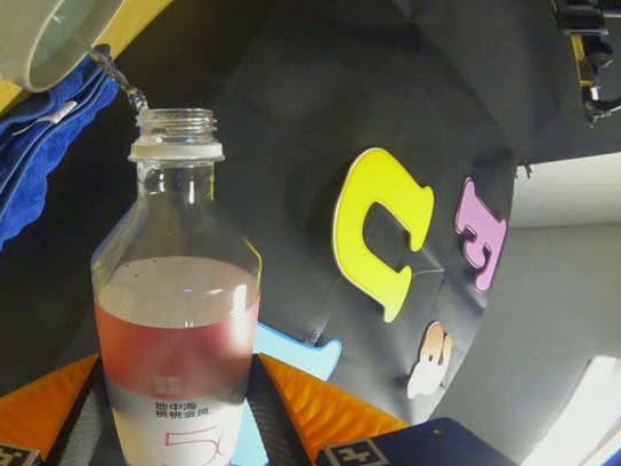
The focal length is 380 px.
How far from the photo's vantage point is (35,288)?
0.373 metres

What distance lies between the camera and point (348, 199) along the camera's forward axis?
28.04 inches

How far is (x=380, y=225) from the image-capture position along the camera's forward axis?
30.76 inches

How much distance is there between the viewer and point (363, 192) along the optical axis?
2.431 ft

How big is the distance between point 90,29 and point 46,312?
43.8 centimetres

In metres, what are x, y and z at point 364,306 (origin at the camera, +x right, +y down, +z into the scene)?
(0.122, 0.172, 0.761)

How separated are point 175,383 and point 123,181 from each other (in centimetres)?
44.0

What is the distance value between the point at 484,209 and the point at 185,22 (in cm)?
109.7

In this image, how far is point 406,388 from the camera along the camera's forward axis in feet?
2.951

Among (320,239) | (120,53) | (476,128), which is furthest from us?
(476,128)

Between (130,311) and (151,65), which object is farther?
(151,65)

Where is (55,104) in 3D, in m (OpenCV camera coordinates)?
(-0.200, -0.120, 0.228)

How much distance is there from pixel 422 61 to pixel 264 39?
1.874 ft

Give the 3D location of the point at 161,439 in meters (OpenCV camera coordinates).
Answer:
(-0.045, 0.088, 0.108)

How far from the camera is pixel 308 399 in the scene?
0.111m

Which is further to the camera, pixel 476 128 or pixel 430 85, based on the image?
pixel 476 128

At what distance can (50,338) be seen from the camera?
380mm

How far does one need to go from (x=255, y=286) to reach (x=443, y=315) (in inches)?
39.51

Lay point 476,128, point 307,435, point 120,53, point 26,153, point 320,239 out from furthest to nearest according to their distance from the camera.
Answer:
point 476,128 > point 320,239 > point 120,53 > point 26,153 > point 307,435

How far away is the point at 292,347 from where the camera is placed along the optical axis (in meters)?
0.631

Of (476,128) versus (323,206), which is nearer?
(323,206)

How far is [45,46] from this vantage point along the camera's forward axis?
9.0 cm
